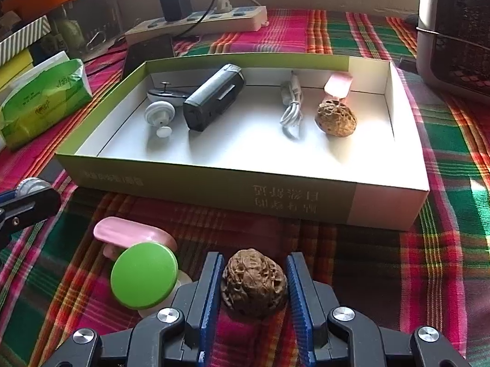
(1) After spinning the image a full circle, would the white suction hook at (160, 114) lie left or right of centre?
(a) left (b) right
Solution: (a)
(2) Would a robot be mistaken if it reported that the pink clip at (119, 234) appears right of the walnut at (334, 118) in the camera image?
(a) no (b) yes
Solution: (b)
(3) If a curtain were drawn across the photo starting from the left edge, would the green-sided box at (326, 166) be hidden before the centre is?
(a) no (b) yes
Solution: (a)
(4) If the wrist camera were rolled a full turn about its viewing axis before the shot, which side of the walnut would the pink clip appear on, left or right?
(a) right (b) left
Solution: (b)
